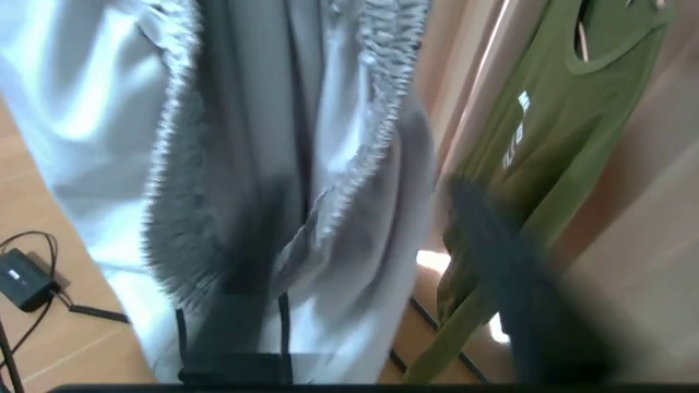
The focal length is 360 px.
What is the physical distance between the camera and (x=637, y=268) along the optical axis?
24.46 inches

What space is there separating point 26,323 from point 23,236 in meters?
0.321

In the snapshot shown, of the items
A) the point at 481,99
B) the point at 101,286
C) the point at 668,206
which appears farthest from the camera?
the point at 101,286

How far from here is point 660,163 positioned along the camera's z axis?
509mm

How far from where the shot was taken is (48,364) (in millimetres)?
909

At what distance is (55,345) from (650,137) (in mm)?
1365

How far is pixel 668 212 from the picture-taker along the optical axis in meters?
0.535

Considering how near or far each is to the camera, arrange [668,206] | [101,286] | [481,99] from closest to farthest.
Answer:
[668,206] < [481,99] < [101,286]

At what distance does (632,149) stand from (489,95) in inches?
10.47

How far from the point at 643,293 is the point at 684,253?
0.122m

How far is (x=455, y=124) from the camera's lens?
0.834 metres

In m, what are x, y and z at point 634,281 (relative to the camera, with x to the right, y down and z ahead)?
(0.522, 0.151, 0.639)

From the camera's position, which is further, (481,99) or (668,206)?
(481,99)

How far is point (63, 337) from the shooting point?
0.950 m

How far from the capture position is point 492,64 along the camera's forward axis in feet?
2.259

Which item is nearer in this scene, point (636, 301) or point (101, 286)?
point (636, 301)

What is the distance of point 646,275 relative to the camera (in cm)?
61.8

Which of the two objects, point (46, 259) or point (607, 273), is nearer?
point (607, 273)

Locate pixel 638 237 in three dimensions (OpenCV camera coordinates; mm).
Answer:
(491, 66, 591)

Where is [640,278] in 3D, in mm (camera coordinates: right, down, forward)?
(525, 144, 627)

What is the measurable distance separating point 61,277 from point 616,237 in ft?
4.592

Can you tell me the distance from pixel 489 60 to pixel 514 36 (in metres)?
0.063

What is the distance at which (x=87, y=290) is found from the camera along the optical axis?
103.5cm
